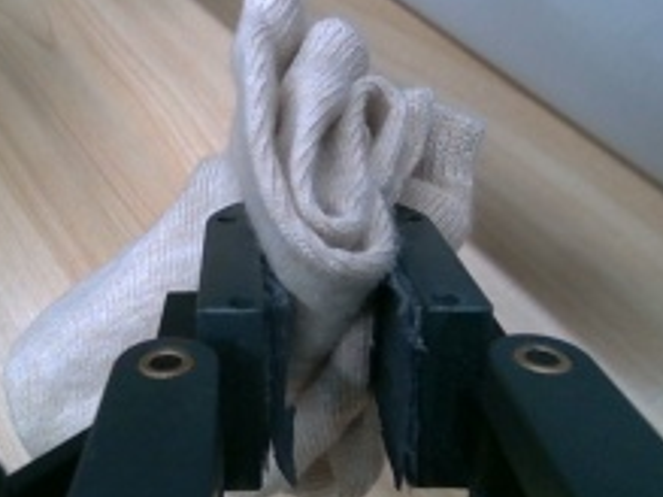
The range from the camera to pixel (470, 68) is 0.20 m.
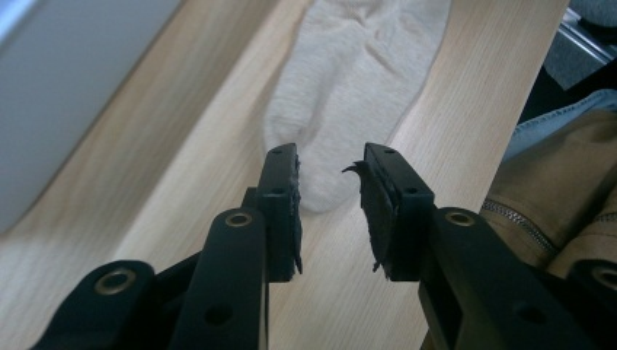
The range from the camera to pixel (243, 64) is 0.19 m.
